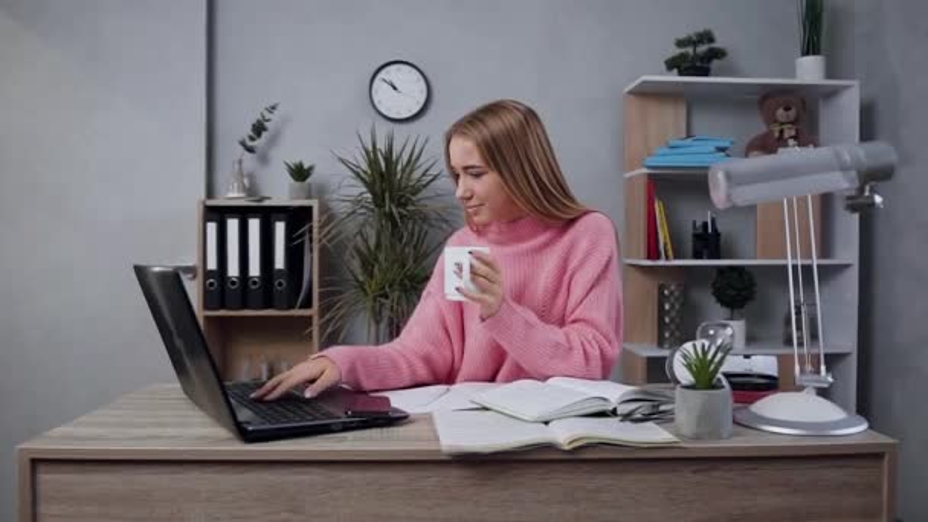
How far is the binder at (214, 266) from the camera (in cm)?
305.1
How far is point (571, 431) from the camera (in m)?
1.133
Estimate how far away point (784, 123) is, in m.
3.402
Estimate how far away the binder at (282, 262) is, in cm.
307.0
